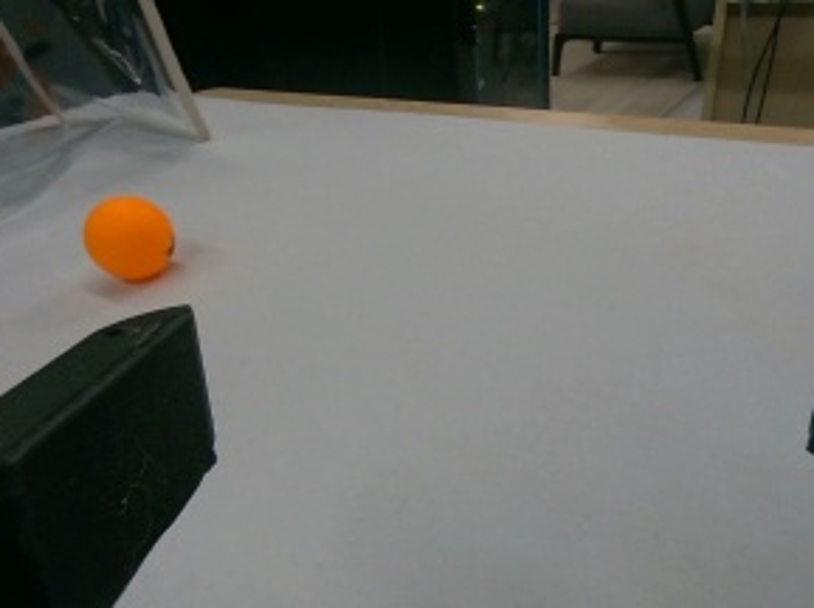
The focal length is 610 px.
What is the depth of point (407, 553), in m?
0.161
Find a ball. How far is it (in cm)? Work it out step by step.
Location: (133, 237)
Opposite edges: (129, 195), (129, 282)
Span in pixels = 282 - 195 = 87 px
Real span ≈ 4.2 cm
Distance from the camera = focal length · real span / span in pixels = 610 · 4.2 / 87 = 29.4 cm
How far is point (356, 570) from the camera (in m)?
0.158
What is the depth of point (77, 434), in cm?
6.2
